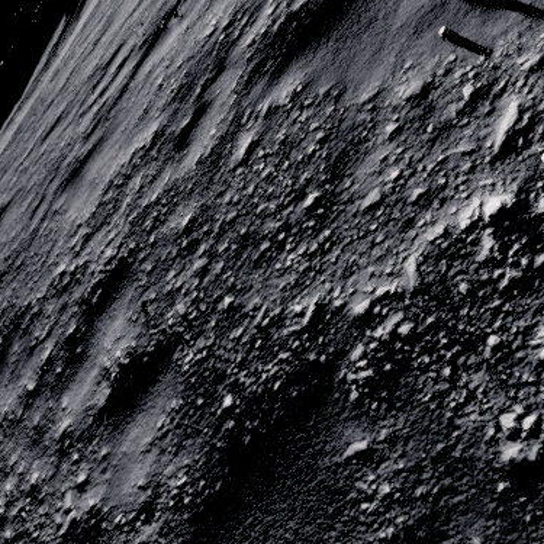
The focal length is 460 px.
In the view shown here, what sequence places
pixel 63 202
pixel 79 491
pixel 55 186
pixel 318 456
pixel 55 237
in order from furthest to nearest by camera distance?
pixel 55 186 > pixel 63 202 > pixel 55 237 > pixel 79 491 > pixel 318 456

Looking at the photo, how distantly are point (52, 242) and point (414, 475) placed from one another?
5.00 meters

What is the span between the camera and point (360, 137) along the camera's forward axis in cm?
207

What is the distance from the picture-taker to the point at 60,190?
631 centimetres

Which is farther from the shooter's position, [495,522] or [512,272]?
[512,272]

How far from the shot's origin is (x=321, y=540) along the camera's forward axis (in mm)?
1343

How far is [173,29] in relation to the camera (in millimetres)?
5673

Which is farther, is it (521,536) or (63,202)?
(63,202)

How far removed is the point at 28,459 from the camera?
320cm

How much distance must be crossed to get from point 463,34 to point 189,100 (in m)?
2.60

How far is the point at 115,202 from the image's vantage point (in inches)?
169

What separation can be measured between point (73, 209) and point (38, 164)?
3917mm

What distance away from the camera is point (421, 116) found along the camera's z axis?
1841mm

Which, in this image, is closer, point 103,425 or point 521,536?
point 521,536

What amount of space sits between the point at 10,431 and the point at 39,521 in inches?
45.6

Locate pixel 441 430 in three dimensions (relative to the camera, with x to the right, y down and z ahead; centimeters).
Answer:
(48, 44, 122)

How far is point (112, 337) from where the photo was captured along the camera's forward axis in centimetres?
305

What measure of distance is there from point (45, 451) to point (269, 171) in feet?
7.46

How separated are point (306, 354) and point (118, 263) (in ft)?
7.27

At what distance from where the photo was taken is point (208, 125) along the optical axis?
3.44 metres

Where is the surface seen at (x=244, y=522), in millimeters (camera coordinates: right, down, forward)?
(-94, 899, 1595)

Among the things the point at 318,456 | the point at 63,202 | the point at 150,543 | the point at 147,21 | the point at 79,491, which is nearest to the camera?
the point at 318,456

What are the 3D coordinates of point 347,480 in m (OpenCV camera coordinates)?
(0.24, 0.65, 1.37)
